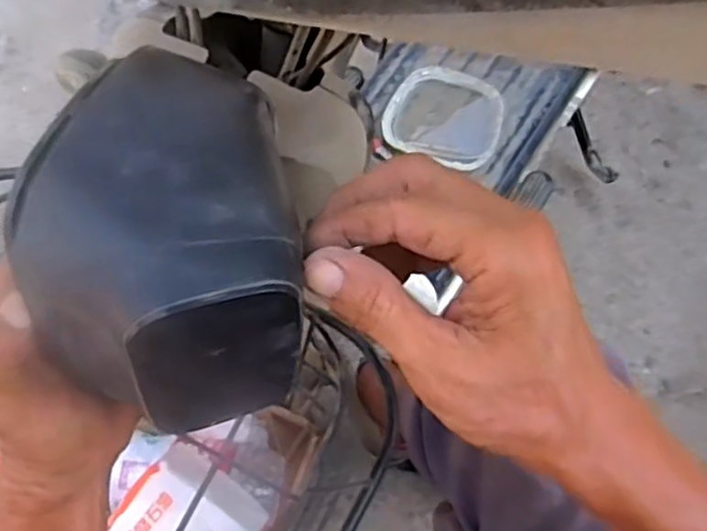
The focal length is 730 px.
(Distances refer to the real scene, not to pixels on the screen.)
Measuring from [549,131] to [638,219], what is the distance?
0.43 metres

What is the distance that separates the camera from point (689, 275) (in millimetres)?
1179

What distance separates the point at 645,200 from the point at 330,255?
113.9 centimetres

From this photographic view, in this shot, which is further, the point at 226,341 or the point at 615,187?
the point at 615,187

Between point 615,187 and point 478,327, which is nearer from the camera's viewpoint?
point 478,327

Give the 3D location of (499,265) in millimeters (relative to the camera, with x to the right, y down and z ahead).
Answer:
(52, 0, 259)

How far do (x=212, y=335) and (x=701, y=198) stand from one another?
1.21m

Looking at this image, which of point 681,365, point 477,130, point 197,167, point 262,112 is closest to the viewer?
point 197,167

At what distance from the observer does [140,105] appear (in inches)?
10.74

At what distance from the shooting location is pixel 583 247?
4.051ft

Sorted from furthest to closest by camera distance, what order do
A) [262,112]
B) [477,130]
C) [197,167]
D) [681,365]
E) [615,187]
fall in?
[615,187], [681,365], [477,130], [262,112], [197,167]

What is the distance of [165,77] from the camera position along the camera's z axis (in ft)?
0.93

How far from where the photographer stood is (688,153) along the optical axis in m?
1.27

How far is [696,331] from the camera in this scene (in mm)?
1160

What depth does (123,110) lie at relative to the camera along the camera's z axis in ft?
0.89

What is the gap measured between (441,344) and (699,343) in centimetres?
103.4

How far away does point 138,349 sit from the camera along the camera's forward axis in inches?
10.23

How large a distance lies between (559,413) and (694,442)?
979 millimetres

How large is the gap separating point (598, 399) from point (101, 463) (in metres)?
0.23

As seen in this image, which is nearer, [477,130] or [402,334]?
[402,334]

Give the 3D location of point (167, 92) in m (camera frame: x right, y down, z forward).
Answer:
(-0.071, -0.066, 0.279)

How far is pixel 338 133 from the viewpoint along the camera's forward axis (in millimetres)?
391

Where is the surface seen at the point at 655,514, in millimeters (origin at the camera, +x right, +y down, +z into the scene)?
(115, 95, 279)
